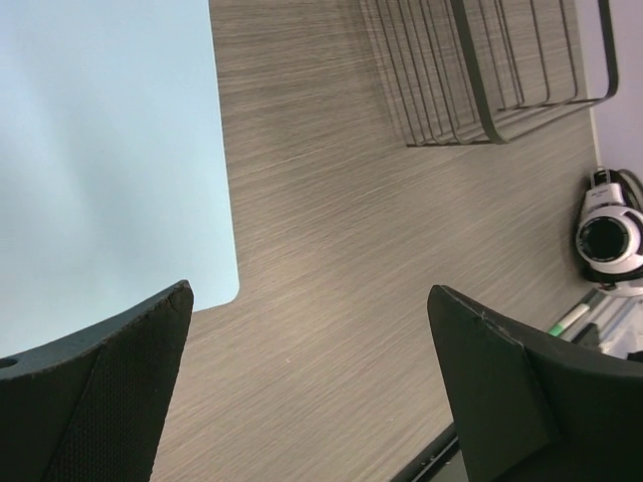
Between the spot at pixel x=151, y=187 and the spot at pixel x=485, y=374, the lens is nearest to the spot at pixel x=485, y=374.
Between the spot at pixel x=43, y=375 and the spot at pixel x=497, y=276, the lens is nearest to the spot at pixel x=43, y=375.
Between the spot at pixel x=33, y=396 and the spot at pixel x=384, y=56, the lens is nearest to the spot at pixel x=33, y=396.
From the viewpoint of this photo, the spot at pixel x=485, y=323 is 10.3 cm away.
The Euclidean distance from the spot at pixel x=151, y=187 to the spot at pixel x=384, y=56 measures 26.2 cm.
